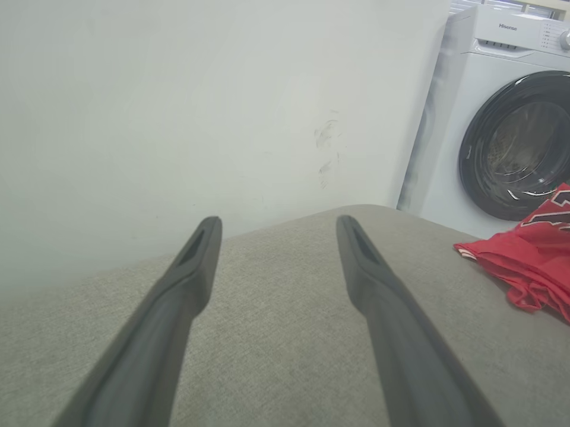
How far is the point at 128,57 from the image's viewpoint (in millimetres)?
393

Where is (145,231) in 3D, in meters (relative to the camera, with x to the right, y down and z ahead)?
(-0.232, 0.029, 0.491)

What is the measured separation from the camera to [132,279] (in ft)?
0.944

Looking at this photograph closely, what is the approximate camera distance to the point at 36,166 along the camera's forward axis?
365mm

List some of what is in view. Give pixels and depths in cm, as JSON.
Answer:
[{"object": "plain white wall", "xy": [149, 118], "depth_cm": 43.7}, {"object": "white front-loading washing machine", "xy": [528, 137], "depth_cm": 99.7}, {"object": "garment", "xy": [558, 267], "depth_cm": 30.5}]

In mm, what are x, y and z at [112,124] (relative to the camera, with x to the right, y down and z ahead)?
(-241, -126, 406)

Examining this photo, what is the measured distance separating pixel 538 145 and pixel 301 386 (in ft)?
4.149

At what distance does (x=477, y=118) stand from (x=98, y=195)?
3.513 ft

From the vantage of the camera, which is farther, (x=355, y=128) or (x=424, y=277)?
(x=355, y=128)

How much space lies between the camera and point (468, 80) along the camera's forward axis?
894 mm

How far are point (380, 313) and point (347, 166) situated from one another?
0.799 metres

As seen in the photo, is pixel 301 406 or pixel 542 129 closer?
pixel 301 406

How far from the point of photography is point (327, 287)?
0.963ft

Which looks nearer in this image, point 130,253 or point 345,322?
point 345,322

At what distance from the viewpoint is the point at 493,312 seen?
11.31 inches

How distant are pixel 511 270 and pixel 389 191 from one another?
0.750 m

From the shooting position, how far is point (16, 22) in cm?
30.7

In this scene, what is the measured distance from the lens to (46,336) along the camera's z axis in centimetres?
20.6
